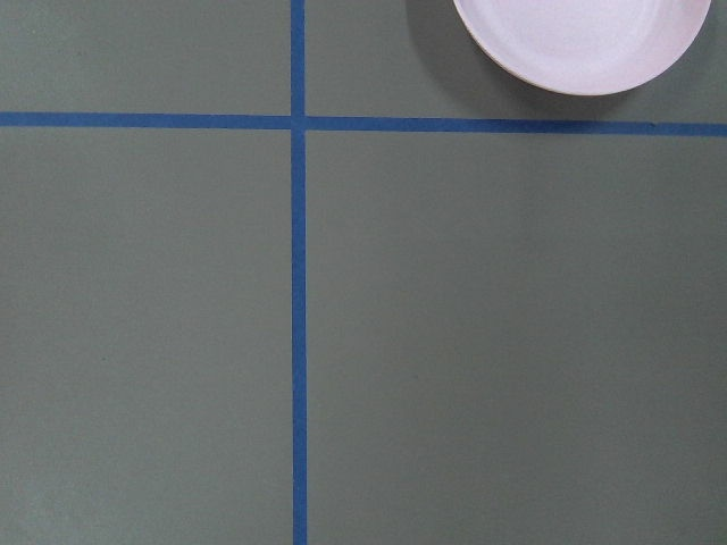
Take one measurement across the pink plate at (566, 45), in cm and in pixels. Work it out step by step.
Actual span ≈ 14.7 cm
Edges: (482, 47), (686, 47)
Span in the image = 686 - 482 = 204 px
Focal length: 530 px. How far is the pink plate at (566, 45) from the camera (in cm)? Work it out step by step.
Distance from the camera = focal length · actual span / span in the image = 530 · 14.7 / 204 = 38.2 cm
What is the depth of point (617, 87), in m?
0.369
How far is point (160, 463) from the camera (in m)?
0.372
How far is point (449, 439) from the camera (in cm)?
38.7
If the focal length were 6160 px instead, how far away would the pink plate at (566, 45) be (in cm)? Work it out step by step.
Distance from the camera = focal length · actual span / span in the image = 6160 · 14.7 / 204 = 443.9 cm
